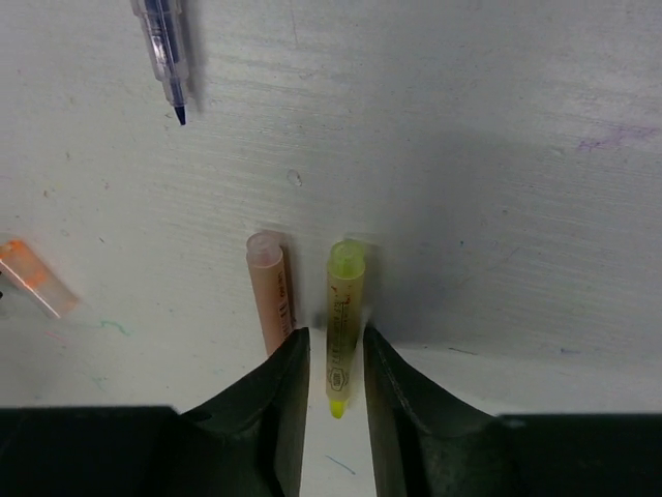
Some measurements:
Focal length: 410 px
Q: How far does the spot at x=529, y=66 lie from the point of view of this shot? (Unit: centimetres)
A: 7.7 cm.
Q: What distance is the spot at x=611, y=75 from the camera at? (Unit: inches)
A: 2.9 in.
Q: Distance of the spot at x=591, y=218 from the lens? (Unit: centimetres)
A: 9.5 cm.
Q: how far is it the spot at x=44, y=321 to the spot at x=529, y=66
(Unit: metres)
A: 0.254 m.
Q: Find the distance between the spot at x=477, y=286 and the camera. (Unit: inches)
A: 4.7 in.
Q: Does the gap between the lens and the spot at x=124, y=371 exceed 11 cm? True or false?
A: True.
